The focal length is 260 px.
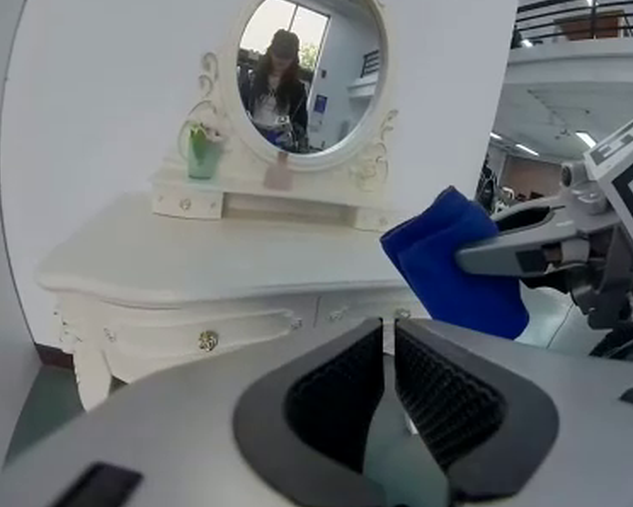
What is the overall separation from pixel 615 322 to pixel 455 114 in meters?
1.009

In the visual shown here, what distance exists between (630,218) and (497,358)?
13.3 centimetres

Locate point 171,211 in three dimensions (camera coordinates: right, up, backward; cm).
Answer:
(-35.6, 8.6, -62.5)

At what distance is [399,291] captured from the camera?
1.840 ft

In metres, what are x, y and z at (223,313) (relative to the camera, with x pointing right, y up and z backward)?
(-0.153, -0.100, -0.446)

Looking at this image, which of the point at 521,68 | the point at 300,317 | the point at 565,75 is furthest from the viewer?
the point at 521,68

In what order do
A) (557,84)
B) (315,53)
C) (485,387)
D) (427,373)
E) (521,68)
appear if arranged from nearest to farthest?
1. (485,387)
2. (427,373)
3. (315,53)
4. (557,84)
5. (521,68)

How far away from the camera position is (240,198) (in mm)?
705

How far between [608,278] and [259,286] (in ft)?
1.502

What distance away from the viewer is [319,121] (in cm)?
75.9

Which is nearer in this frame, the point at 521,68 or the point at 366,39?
the point at 366,39

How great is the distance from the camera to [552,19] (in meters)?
1.396

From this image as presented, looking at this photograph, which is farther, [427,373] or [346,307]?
[346,307]

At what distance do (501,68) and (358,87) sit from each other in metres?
0.797

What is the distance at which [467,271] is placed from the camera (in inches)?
7.43

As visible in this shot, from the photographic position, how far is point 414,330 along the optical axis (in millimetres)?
97

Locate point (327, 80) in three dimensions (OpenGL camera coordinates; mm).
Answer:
(6, 536, -704)

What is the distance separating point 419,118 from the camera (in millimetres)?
794

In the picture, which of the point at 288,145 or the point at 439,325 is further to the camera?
the point at 288,145

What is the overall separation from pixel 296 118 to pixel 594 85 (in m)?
3.252

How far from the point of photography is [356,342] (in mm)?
95

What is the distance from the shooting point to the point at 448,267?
0.652 ft

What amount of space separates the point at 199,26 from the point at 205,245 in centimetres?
57.2
